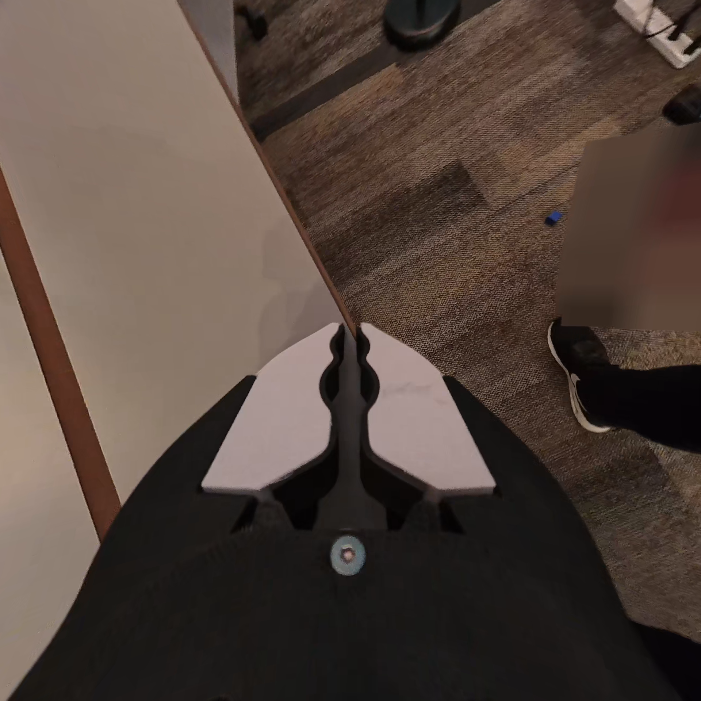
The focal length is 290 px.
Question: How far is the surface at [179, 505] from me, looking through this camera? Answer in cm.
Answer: 6.0cm

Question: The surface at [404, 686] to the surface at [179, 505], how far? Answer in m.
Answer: 0.048m

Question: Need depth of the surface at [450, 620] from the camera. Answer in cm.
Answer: 4.2cm

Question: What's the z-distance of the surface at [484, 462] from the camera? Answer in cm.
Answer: 6.8cm

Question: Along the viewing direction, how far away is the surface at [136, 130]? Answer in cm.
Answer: 17.8cm

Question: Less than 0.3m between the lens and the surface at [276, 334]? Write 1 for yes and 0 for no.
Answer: 1

